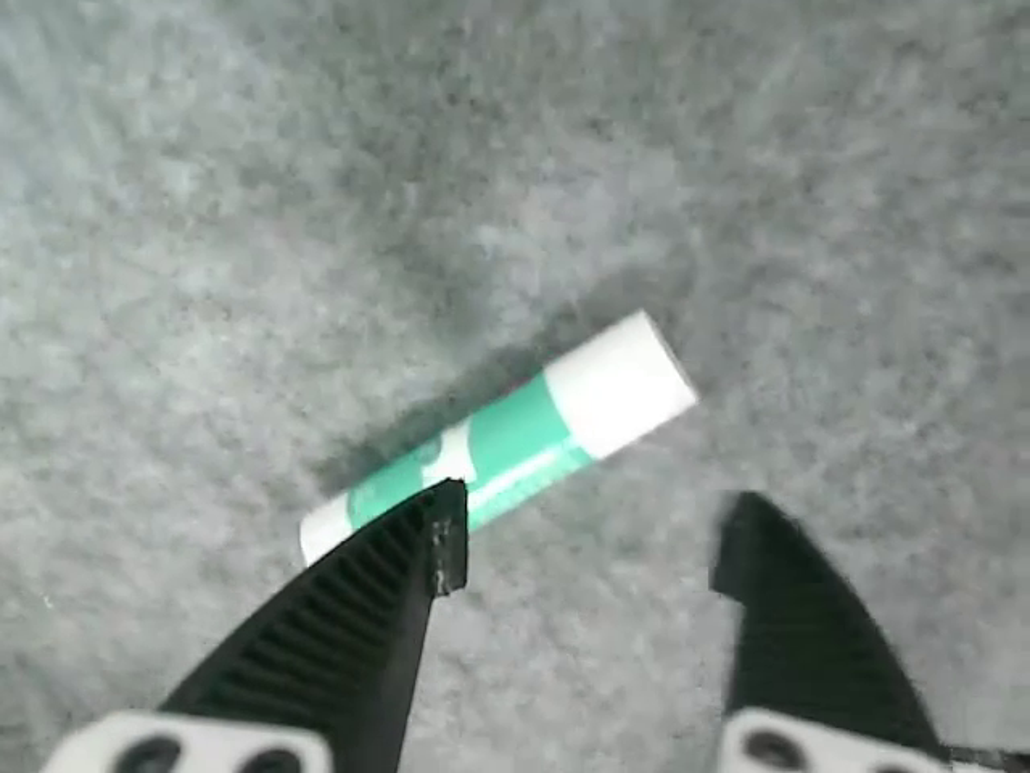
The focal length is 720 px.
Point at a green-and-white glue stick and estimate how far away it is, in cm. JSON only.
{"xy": [617, 387], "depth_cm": 12.4}
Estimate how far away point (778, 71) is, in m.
0.116
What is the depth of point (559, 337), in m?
0.138
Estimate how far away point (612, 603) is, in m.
0.178
